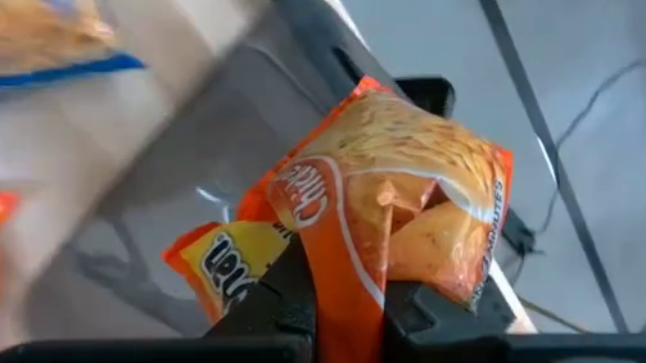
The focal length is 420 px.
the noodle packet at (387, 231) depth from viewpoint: 8.1 cm
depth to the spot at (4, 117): 20.7 cm
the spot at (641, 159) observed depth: 215.6 cm
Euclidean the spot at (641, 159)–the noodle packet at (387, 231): 259.7 cm
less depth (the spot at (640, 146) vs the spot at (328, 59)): The spot at (328, 59)
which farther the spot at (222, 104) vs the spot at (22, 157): The spot at (222, 104)
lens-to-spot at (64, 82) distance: 21.8 cm
